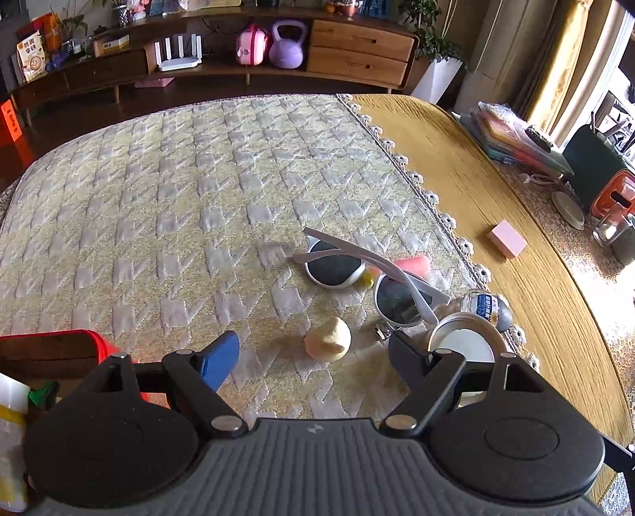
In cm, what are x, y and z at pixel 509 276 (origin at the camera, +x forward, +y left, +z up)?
(26.4, -20.5, -1.2)

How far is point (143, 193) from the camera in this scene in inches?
10.33

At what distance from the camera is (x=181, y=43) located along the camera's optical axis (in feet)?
3.780

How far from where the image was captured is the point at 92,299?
0.194 m

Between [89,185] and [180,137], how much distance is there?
0.129 meters

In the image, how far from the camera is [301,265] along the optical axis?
0.239 metres

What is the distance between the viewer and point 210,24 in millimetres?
1193

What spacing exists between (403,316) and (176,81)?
187.3 centimetres

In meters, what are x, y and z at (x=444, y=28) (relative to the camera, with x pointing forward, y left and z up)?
(1.064, -0.679, 1.229)

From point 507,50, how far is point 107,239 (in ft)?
5.723

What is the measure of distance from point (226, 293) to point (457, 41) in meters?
1.760

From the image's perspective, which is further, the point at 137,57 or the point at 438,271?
the point at 137,57

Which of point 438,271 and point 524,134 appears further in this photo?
point 524,134

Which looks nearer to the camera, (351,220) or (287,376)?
(287,376)

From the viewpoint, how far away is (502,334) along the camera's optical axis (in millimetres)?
222

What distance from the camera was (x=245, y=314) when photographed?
210mm

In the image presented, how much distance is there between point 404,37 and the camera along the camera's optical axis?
1.066m

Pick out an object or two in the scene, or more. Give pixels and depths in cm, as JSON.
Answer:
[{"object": "small cream ball", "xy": [328, 339], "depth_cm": 17.9}]
